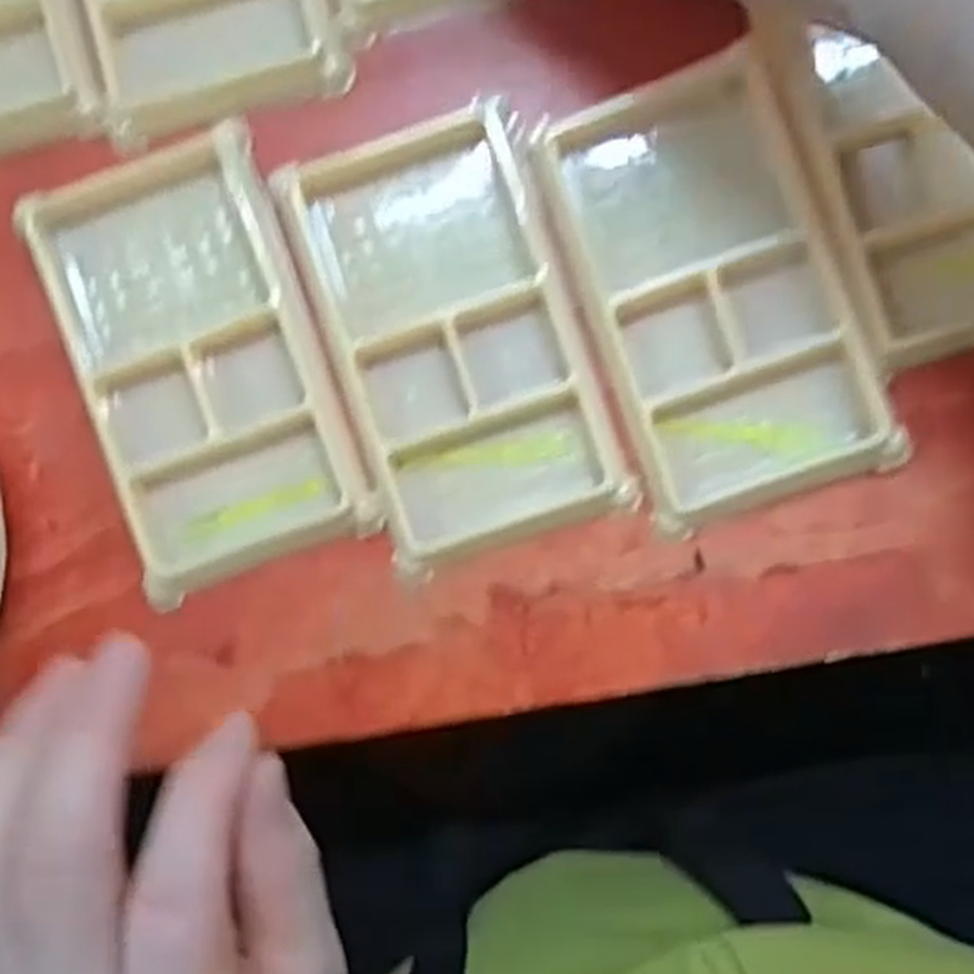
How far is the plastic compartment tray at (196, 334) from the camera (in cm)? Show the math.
Opposite edges: (125, 163), (267, 560)
True size ≈ 13.4 cm
Size in pixels = √((267 − 125)² + (560 − 163)²) = 422 px
Focal length ≈ 1070 px
Distance from the camera = focal length × true size / size in pixels = 1070 × 13.4 / 422 = 34.0 cm
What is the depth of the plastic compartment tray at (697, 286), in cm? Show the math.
Opposite edges: (634, 91), (792, 494)
True size ≈ 13.4 cm
Size in pixels = √((792 − 634)² + (494 − 91)²) = 433 px
Distance from the camera = focal length × true size / size in pixels = 1070 × 13.4 / 433 = 33.1 cm
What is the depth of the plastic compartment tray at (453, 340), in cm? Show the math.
Opposite edges: (385, 138), (520, 539)
True size ≈ 13.6 cm
Size in pixels = √((520 − 385)² + (539 − 138)²) = 423 px
Distance from the camera = focal length × true size / size in pixels = 1070 × 13.6 / 423 = 34.4 cm
